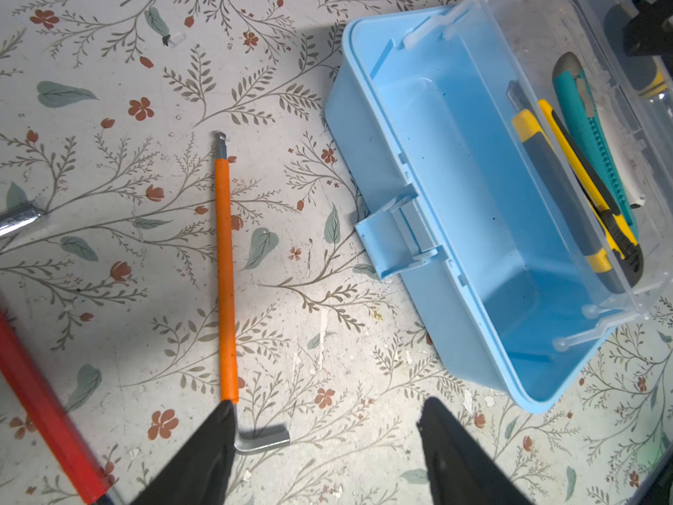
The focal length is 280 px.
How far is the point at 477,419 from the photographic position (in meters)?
0.249

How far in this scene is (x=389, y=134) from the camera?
0.593ft

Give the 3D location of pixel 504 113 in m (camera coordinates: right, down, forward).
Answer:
(0.126, -0.098, 0.217)

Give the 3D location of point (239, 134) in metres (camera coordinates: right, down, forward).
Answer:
(-0.077, -0.087, 0.223)

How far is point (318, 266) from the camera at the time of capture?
225 mm

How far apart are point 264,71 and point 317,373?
0.235 metres

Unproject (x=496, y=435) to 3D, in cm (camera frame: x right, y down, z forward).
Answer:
(14.0, 15.0, 25.2)

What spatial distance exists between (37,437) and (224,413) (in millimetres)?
157

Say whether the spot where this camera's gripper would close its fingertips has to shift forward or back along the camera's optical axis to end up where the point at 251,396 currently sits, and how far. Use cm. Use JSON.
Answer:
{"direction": "forward", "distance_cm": 9.9}

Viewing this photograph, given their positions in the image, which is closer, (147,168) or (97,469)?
(97,469)

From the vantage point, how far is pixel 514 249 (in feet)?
0.973

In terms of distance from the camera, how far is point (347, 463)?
0.676ft

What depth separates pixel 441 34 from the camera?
0.231m

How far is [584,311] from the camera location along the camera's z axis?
0.769 feet

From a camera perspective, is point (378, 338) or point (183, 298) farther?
point (378, 338)

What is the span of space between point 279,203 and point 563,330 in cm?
24.8

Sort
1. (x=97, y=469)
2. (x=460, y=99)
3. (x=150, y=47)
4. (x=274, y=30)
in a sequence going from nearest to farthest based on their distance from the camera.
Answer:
1. (x=97, y=469)
2. (x=150, y=47)
3. (x=274, y=30)
4. (x=460, y=99)

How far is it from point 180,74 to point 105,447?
0.792 ft

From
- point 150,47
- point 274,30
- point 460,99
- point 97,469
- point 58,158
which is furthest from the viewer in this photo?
point 460,99

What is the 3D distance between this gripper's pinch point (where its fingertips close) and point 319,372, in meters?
0.122

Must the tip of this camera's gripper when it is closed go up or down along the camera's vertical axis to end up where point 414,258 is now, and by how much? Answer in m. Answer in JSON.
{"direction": "up", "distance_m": 0.047}

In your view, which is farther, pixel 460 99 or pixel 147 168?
pixel 460 99

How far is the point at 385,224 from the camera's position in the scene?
21.6 centimetres

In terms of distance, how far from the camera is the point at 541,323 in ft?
0.860

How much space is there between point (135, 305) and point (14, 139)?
122 mm

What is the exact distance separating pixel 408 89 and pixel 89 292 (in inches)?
12.16

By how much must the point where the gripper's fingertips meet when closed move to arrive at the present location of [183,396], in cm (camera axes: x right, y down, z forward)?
(-9.5, 3.5, 8.5)
